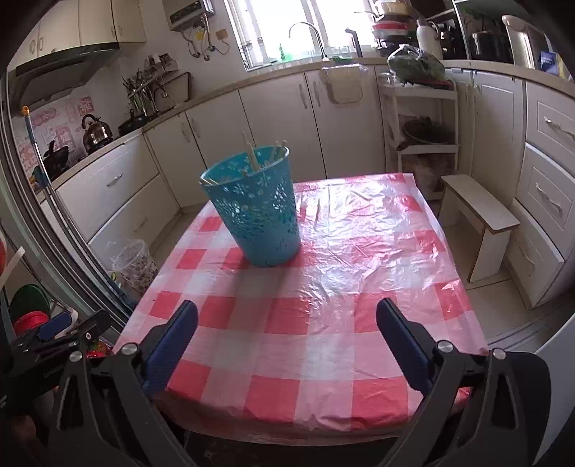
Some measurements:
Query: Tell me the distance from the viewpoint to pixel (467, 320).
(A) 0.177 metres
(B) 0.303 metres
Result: A
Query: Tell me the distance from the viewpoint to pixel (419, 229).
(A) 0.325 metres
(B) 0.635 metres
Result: A
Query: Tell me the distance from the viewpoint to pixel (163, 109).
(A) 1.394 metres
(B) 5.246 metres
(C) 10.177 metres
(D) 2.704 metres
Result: A
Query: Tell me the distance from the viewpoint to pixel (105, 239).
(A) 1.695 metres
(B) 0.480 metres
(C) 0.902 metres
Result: C
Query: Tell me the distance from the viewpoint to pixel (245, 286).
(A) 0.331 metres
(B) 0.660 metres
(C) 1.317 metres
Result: A
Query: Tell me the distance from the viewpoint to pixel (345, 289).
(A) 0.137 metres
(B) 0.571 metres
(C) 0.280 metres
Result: C
